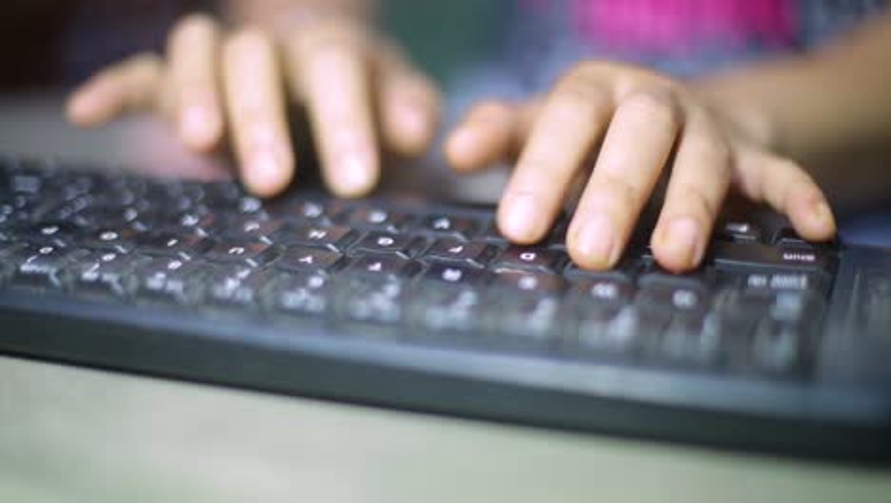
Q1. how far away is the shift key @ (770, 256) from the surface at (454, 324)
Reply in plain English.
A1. The distance separating the surface at (454, 324) and the shift key @ (770, 256) is roughly 0.122 meters.

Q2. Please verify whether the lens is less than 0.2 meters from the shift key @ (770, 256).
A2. no

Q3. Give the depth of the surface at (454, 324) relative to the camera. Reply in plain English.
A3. The camera depth at the surface at (454, 324) is 0.436 meters.

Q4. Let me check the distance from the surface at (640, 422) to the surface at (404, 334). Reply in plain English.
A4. Measured point to point, the surface at (640, 422) and the surface at (404, 334) are 0.080 meters apart.

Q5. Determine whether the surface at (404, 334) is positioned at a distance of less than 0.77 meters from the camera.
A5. yes

